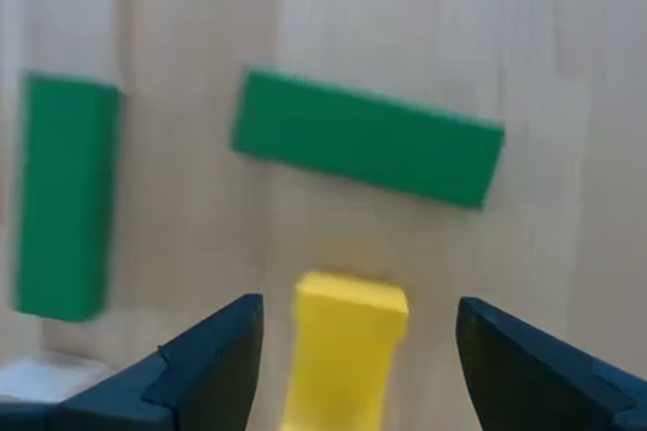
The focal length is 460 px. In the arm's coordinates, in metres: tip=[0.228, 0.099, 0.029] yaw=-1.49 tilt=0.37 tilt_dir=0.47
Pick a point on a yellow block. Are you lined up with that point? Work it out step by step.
Yellow block: at (344, 353)
Where the gripper would land: (367, 302)
Offset right in the picture ≈ -0.007 m
Offset up in the picture ≈ -0.014 m
Picture right, in the arm's axes = (cos(yaw), sin(yaw)) = (cos(-1.49), sin(-1.49)) = (0.081, -0.997)
Picture up, in the arm's axes = (-sin(yaw), cos(yaw)) = (0.997, 0.081)
Move = offset right × picture right + offset up × picture up = -0.007 × (0.081, -0.997) + (-0.014) × (0.997, 0.081) = (-0.015, 0.006) m
Goal = tip + move = (0.228, 0.099) + (-0.015, 0.006) = (0.213, 0.105) m
Length of the move = √((-0.015)² + 0.006²) = 0.016 m
Lined up (within 0.02 m)? 0.016 < 0.02, so yes
